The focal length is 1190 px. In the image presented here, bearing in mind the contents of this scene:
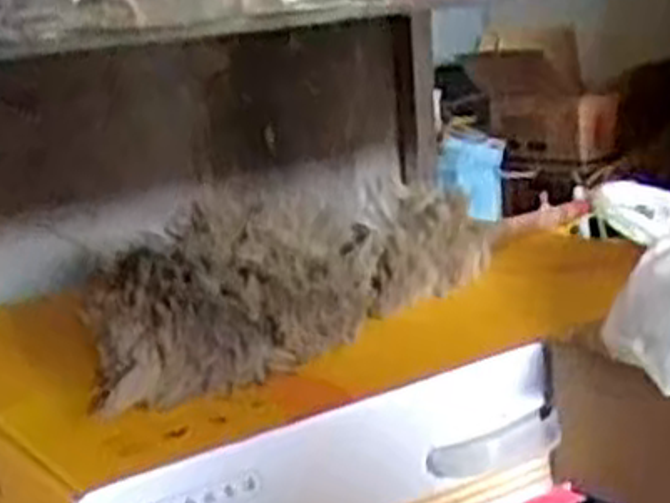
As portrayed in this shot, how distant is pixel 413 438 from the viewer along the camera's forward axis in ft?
2.51

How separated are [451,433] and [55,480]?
26.4 centimetres

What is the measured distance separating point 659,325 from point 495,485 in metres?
0.16

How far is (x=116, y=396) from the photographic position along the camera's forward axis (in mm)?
714

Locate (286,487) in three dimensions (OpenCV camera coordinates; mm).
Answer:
(-29, 142, 714)

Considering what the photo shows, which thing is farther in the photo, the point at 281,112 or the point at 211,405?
the point at 281,112

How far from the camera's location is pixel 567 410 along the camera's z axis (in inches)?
31.33

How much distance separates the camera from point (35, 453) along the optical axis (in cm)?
69.5

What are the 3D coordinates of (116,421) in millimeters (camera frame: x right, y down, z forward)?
(-131, 102, 704)

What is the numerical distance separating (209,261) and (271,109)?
379 mm

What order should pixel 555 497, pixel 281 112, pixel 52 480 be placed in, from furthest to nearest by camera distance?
pixel 281 112 > pixel 555 497 > pixel 52 480

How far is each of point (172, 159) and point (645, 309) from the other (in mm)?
560

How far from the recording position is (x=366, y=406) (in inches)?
29.05

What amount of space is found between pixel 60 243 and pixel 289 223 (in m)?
0.33

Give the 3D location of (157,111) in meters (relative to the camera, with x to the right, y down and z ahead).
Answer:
(-0.164, -0.130, 1.099)

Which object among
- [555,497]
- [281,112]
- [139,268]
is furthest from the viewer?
[281,112]

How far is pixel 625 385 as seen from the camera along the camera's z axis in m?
0.79

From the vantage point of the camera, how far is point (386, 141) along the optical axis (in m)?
1.17

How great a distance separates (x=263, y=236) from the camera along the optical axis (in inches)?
30.92

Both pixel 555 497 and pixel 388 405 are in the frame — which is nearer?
pixel 388 405

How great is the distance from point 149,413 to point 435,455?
0.631 ft

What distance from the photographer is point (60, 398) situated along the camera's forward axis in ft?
2.51

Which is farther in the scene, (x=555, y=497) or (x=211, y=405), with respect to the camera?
(x=555, y=497)
